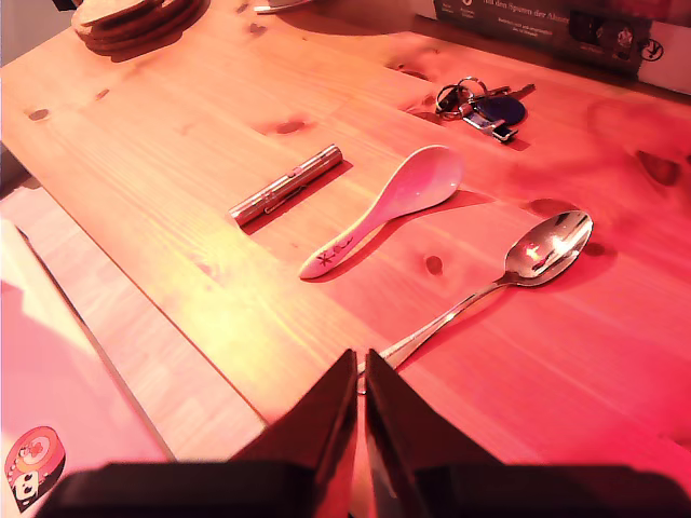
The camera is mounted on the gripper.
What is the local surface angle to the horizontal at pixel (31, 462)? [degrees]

2 degrees

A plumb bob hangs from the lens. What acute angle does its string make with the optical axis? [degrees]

39 degrees

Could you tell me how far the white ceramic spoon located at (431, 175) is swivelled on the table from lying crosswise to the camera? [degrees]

30 degrees

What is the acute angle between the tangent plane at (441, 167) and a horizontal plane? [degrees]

78 degrees

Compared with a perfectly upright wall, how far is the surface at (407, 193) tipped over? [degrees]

29 degrees

